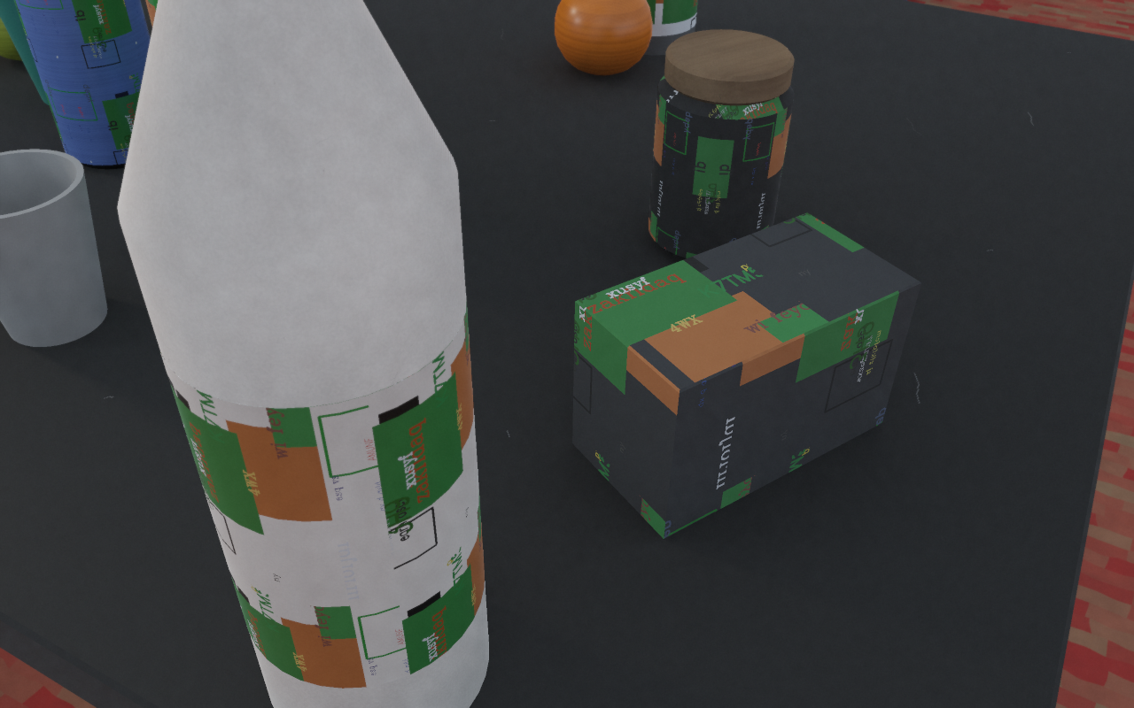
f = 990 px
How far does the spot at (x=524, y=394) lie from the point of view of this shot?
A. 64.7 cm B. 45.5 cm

B.

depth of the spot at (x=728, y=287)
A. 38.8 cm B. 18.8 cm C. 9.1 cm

A.

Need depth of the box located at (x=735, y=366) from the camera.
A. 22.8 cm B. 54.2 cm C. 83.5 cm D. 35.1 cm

D.

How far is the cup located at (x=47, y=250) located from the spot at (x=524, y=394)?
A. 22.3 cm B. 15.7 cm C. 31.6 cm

A.

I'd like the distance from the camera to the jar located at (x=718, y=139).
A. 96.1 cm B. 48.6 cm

B.

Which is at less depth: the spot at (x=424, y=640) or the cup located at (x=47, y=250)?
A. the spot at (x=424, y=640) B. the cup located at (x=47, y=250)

A.

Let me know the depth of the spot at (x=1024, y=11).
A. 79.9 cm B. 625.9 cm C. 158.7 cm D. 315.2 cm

D.

